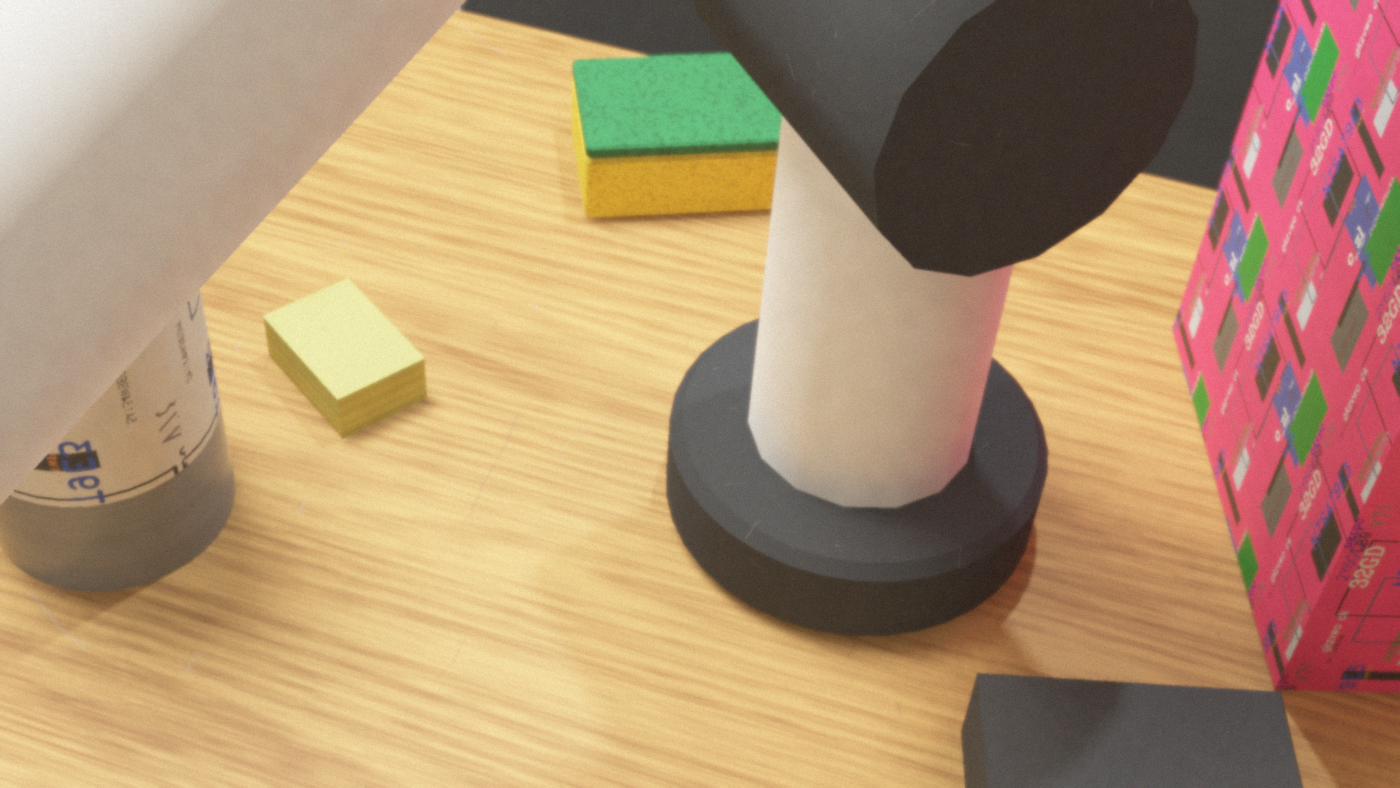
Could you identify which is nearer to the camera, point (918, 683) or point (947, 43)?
point (947, 43)

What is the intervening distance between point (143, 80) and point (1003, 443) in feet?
1.291

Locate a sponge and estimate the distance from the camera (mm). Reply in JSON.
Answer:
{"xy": [672, 136], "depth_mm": 686}

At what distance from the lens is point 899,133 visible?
0.424 meters

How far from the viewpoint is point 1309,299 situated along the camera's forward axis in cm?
54.5

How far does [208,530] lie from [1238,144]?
36.2 centimetres

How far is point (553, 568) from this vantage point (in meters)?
0.582

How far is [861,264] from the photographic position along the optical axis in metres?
0.494

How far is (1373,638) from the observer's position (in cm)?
54.6

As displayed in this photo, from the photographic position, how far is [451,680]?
0.549m

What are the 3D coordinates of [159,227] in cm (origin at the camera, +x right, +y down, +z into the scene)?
(-7.2, -2.2, 24.2)

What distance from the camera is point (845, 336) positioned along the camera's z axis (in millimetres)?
514

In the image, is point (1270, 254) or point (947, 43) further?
point (1270, 254)

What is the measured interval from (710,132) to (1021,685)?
0.863 feet

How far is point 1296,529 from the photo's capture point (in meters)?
0.550

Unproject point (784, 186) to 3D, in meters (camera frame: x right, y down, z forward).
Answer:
(0.023, -0.058, 0.506)

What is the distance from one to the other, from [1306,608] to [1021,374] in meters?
0.151

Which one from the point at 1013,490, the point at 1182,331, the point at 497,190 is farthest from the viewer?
the point at 497,190
